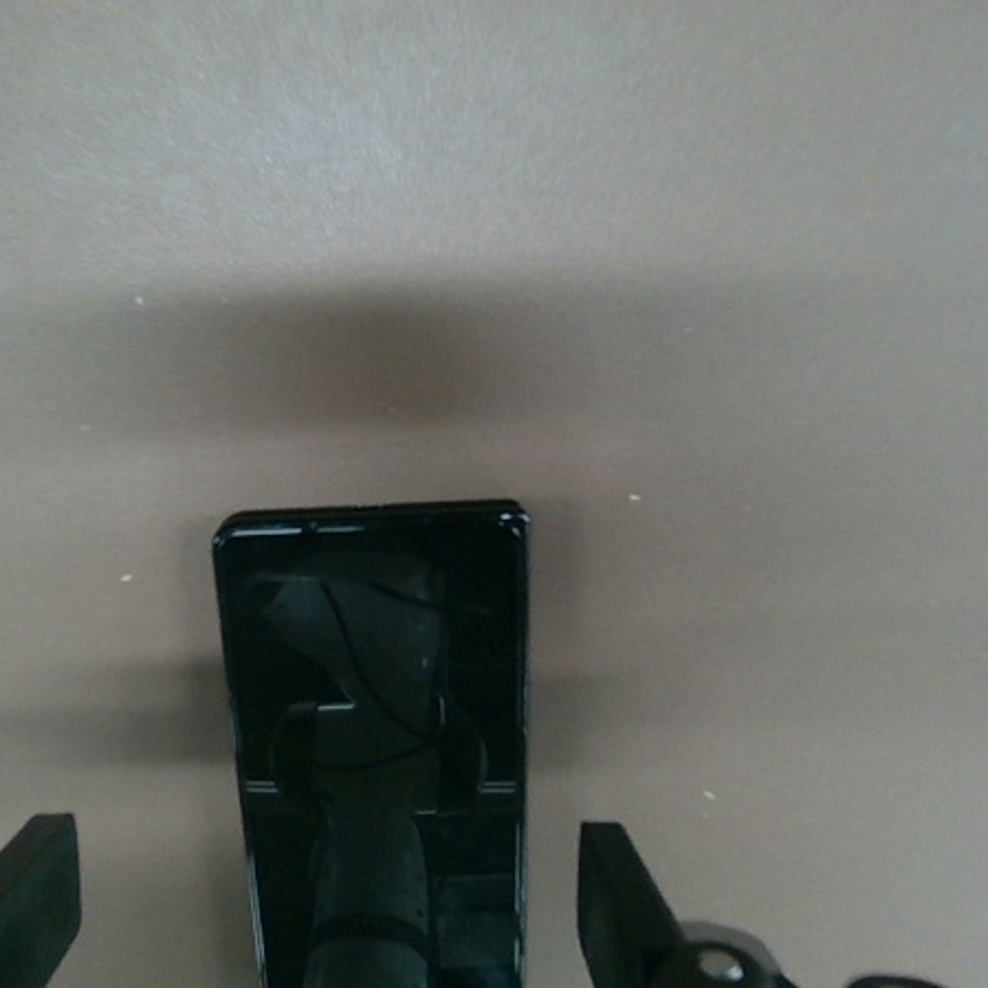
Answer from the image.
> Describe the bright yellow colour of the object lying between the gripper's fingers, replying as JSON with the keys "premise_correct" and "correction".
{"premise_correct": false, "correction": "The object between the gripper's fingers is black, not bright yellow."}
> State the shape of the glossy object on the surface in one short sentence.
It is a flat rectangle with slightly rounded corners.
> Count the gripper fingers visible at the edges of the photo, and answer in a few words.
Two gripper fingers
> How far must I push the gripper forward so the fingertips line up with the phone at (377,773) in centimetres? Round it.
4
